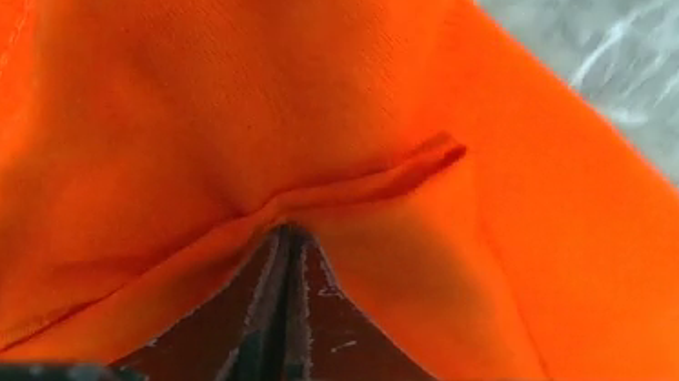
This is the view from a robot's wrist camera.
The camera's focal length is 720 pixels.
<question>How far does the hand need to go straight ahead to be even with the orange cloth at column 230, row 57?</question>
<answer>roughly 1.1 cm</answer>
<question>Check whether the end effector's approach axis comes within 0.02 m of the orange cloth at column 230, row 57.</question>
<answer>no</answer>
